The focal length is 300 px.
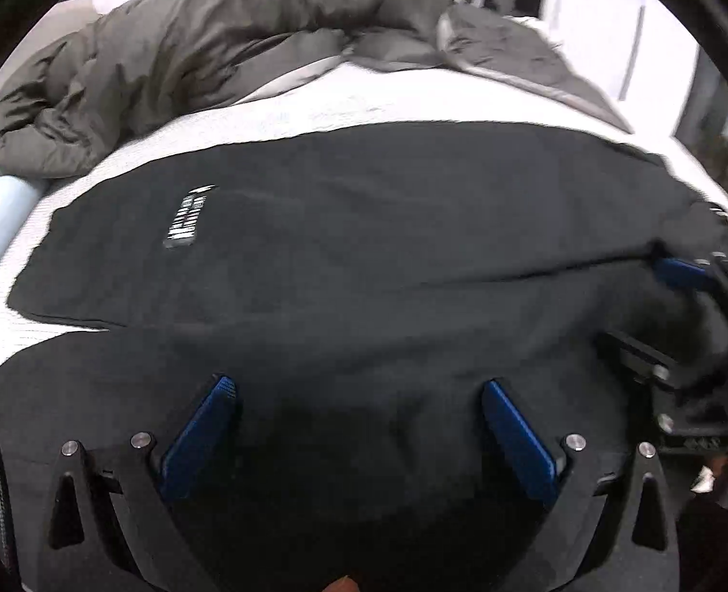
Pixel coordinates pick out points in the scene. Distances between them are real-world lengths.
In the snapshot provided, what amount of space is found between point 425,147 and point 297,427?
0.26 metres

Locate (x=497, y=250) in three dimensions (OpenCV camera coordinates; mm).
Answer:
(86, -29, 177)

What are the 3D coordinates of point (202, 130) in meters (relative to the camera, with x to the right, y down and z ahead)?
(-0.252, -0.259, 0.361)

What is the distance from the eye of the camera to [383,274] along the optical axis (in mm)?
169

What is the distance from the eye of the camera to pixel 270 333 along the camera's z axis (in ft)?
0.47

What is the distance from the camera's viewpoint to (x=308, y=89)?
436 millimetres

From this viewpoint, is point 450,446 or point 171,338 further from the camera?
point 171,338

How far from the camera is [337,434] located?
0.11 m

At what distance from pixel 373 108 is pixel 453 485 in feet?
1.43

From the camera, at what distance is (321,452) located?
0.11 meters

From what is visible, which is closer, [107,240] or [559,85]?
[107,240]

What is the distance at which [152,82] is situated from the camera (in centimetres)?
29.0

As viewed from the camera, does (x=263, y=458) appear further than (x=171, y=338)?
No

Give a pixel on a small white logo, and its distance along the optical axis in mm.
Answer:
[188,218], 206 mm

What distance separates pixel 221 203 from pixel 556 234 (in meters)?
0.26

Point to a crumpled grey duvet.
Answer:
(183, 61)

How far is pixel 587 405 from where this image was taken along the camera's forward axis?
11.2 centimetres

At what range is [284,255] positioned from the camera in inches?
7.15
